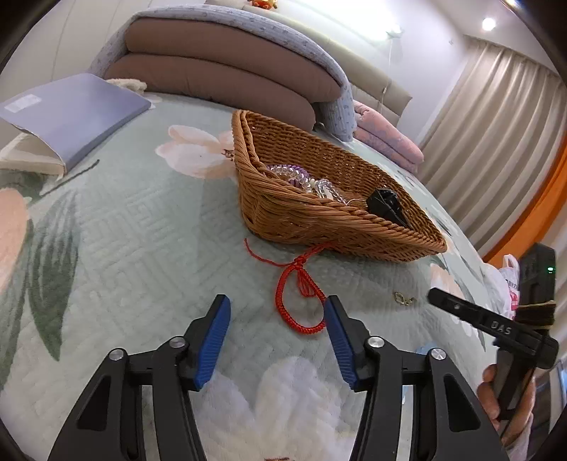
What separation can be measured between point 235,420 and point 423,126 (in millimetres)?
2693

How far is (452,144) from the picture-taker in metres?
1.42

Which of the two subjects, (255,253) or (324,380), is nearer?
(324,380)

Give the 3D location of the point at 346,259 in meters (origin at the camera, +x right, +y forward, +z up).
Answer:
(0.069, 0.219, -0.017)

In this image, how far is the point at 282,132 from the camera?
0.26 m

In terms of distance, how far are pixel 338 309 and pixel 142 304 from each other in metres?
0.11

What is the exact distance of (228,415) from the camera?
84 mm

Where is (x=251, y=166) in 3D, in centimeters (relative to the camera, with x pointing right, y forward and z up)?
(-1.7, 12.4, 4.5)

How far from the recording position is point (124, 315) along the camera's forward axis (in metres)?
0.10

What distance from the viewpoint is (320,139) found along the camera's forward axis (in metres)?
0.28

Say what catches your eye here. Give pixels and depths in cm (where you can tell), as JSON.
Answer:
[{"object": "bedspread", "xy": [124, 248], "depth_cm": 12.1}, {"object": "watch", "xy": [386, 207], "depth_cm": 23.7}, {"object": "red cord bracelet", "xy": [297, 304]}, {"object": "blue folder", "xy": [71, 113]}, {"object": "basket", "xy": [319, 227]}, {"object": "folded duvet", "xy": [230, 71], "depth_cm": 41.6}]

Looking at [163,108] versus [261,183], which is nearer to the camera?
[261,183]

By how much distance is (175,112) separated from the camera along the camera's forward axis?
0.33 m

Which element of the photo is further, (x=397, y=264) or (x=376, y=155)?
(x=376, y=155)

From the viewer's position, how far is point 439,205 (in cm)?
105.9

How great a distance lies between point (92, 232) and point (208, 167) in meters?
0.15

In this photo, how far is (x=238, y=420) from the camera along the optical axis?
0.274ft

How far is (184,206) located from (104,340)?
0.411 ft
